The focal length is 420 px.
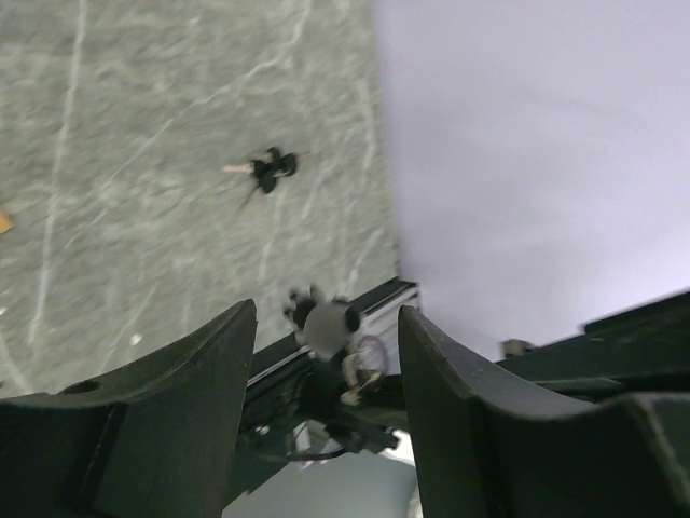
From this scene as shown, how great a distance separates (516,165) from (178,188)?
440mm

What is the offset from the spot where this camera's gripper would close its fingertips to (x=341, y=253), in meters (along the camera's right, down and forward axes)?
(0.003, -0.030, 0.450)

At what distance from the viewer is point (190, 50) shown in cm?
40.6

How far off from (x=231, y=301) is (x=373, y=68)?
0.403 meters

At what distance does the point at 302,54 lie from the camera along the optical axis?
0.514 metres

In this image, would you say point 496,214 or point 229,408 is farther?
point 496,214

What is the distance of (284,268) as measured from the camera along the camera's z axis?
520 millimetres

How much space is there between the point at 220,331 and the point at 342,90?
527 mm

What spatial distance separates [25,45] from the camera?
0.310m

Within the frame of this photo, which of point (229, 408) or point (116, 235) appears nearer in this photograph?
point (229, 408)

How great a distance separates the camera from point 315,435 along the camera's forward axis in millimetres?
566

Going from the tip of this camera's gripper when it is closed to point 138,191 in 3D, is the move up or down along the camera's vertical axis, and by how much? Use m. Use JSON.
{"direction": "up", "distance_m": 0.081}

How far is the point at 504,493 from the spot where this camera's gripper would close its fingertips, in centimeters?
9.5

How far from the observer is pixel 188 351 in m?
0.097

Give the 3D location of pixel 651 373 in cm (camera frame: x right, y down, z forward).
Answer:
(9.8, 3.6, 13.3)

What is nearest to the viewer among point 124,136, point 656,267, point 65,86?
point 65,86

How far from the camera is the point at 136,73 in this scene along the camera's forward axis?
370mm

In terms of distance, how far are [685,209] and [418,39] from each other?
0.411 meters

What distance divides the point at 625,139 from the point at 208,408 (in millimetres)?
567

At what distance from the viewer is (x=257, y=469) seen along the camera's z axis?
1.653ft

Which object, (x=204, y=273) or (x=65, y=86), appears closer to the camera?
(x=65, y=86)

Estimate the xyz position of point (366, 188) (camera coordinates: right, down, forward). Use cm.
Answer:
(3.3, -10.9, 62.9)

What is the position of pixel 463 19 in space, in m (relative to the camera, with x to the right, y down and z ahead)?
(0.163, -0.329, 0.570)

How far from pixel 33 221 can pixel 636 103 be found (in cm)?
61.4

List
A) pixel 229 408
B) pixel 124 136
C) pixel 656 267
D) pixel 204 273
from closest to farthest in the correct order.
pixel 229 408 < pixel 124 136 < pixel 204 273 < pixel 656 267

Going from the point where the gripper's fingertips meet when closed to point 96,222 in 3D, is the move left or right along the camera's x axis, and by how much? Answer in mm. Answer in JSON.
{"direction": "left", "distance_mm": 204}

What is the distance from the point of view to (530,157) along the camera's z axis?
1.860 ft
